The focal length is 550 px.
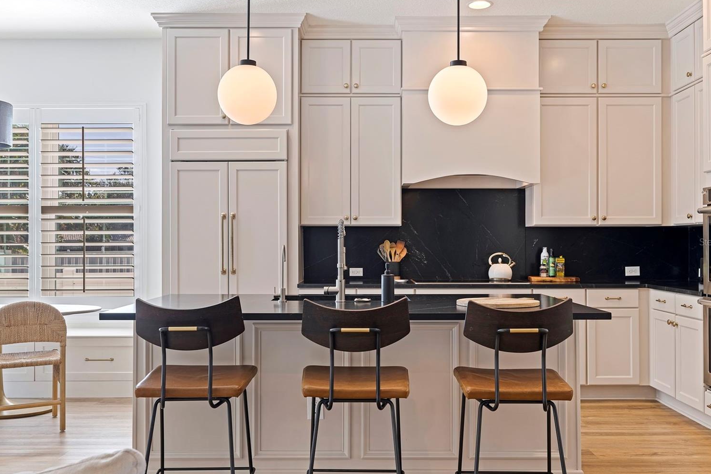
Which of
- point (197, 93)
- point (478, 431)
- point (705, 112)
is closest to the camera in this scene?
point (478, 431)

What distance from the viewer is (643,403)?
404 cm

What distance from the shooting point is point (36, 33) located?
4392 millimetres

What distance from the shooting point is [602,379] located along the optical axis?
406cm

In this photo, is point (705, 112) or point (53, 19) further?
point (53, 19)

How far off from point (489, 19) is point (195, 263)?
283 centimetres

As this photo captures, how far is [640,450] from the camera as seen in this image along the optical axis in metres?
3.11

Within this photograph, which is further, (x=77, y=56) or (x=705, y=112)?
(x=77, y=56)

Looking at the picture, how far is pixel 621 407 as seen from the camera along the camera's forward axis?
13.0 feet

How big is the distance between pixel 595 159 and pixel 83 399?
4.35m

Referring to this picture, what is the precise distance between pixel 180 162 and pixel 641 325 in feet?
11.9

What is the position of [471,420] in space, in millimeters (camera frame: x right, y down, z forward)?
(530, 842, 2494)

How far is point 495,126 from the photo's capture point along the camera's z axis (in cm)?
415

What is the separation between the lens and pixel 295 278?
4051mm

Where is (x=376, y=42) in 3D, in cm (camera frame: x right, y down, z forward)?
(16, -151, 424)

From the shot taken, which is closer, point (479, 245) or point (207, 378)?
point (207, 378)

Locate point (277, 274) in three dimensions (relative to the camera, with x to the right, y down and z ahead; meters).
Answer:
(-0.57, 0.28, 4.02)

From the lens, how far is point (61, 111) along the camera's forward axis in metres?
4.53

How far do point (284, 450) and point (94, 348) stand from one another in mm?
2351

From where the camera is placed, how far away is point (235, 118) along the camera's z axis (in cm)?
273

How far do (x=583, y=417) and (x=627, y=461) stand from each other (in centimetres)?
77

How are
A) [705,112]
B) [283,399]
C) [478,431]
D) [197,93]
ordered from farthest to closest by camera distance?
[197,93] > [705,112] > [283,399] > [478,431]

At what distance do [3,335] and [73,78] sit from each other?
2.19m
